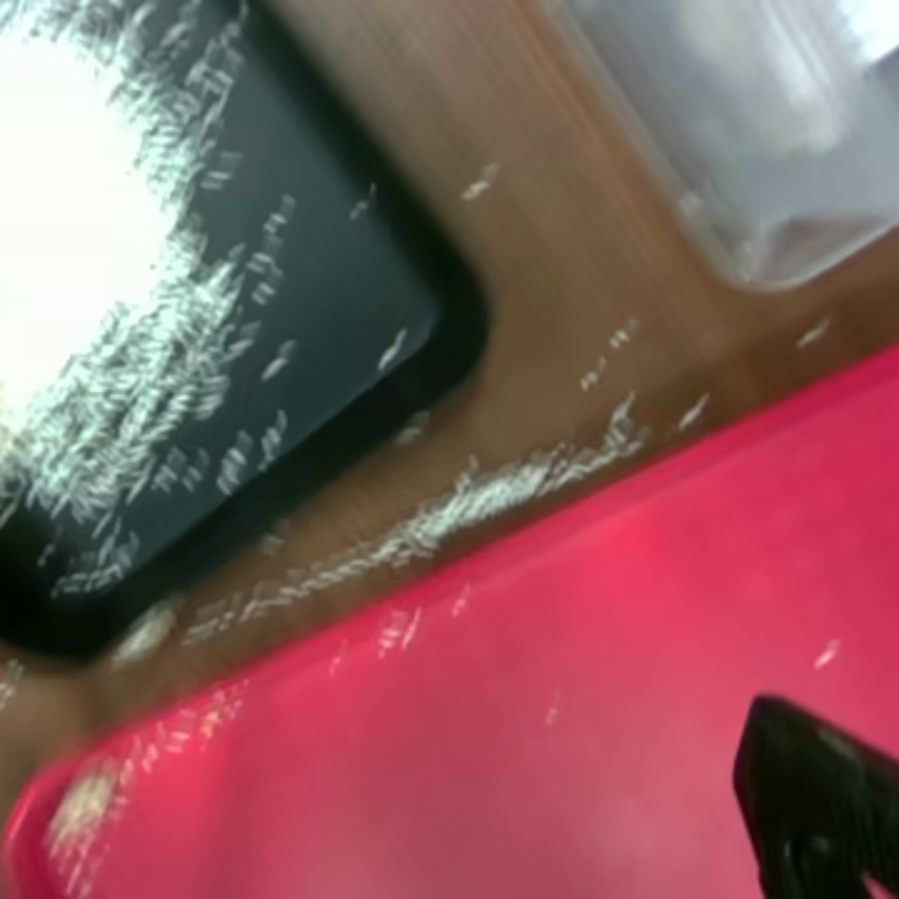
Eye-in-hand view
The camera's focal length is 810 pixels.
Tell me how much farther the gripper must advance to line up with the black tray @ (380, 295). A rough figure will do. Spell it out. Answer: one hundred eighty-five millimetres
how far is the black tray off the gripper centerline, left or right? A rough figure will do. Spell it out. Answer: right ten millimetres
